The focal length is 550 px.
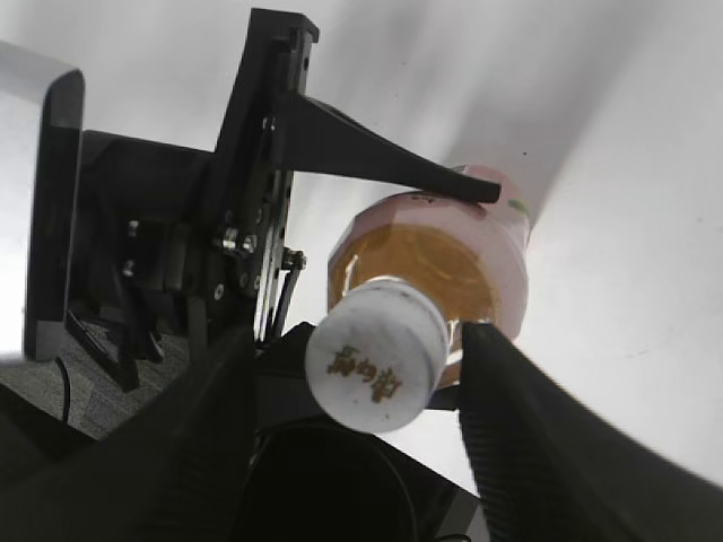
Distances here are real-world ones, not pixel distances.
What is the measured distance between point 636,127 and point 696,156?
32 mm

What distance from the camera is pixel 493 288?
15.9cm

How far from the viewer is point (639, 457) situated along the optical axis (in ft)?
0.236

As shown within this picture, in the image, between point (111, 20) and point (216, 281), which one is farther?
point (111, 20)

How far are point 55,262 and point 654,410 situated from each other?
30.6 centimetres

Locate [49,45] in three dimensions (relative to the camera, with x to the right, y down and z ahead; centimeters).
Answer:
(-22.7, -14.7, 40.3)

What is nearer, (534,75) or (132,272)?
(132,272)

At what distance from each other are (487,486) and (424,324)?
3.7cm

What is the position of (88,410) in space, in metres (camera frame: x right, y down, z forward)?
(-0.691, 0.403, 1.402)

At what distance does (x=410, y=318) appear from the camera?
0.125 metres

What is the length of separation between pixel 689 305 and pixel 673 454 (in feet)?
0.283

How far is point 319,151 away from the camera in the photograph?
174 millimetres

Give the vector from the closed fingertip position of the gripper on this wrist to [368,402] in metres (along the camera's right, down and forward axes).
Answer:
(0.002, 0.009, 0.003)

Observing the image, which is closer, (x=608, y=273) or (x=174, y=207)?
(x=174, y=207)

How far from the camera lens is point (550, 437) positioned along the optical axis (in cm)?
7.7

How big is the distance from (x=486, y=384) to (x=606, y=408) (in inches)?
10.11

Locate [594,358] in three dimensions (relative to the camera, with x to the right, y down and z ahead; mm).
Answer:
(130, 61, 316)

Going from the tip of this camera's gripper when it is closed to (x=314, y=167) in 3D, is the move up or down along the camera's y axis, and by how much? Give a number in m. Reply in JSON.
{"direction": "up", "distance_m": 0.052}

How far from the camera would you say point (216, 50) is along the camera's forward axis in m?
0.360

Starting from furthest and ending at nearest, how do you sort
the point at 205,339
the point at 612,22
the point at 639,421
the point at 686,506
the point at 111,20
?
1. the point at 111,20
2. the point at 639,421
3. the point at 612,22
4. the point at 205,339
5. the point at 686,506

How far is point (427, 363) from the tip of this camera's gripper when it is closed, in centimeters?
1.5

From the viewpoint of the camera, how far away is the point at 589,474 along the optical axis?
0.068 m

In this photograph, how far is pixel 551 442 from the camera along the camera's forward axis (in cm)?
7.6

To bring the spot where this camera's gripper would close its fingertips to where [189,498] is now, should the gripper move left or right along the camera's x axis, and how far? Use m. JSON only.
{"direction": "left", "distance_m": 0.023}

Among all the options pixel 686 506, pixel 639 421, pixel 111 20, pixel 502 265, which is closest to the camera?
pixel 686 506

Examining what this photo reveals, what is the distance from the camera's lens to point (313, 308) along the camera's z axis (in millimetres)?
370

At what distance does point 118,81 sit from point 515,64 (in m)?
0.268
